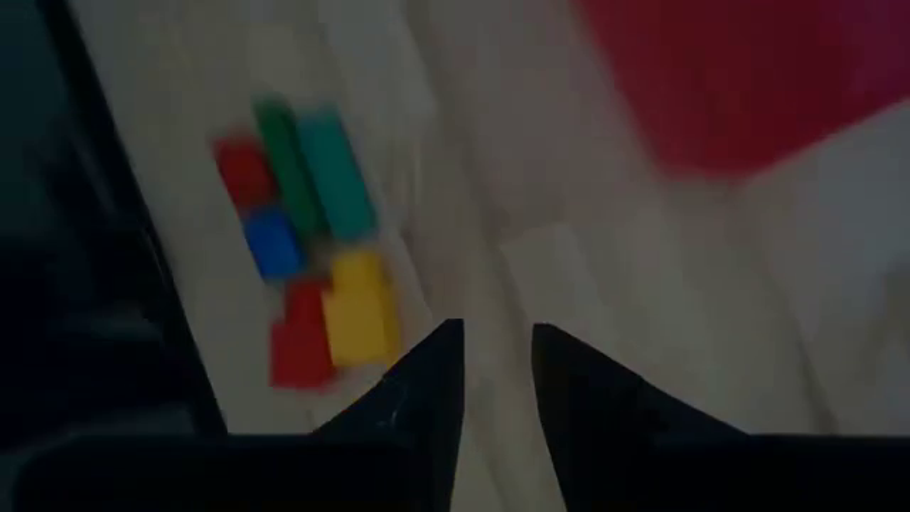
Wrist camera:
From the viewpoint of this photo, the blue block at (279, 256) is 24.8 cm away.
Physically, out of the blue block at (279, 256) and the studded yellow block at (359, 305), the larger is the studded yellow block.
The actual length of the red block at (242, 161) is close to 3.9 cm.
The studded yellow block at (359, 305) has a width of 3.7 cm.
